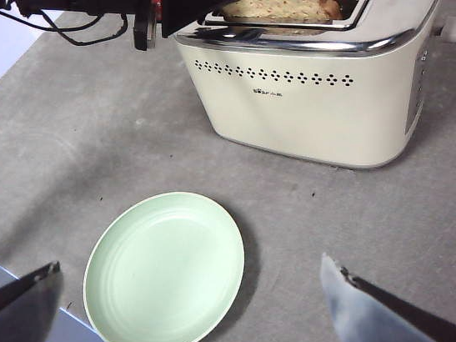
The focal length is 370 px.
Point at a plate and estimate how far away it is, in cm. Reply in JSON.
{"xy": [163, 272], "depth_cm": 44.7}
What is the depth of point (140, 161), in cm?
57.0
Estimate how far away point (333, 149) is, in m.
0.416
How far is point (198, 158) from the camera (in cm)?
53.3
